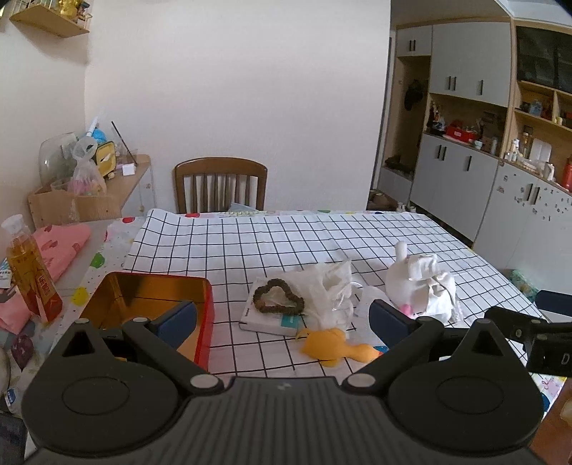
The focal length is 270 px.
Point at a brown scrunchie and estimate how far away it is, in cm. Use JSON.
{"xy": [275, 283], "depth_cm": 42.3}
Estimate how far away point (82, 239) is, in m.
0.52
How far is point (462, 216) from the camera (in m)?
2.16
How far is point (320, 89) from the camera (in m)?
1.28
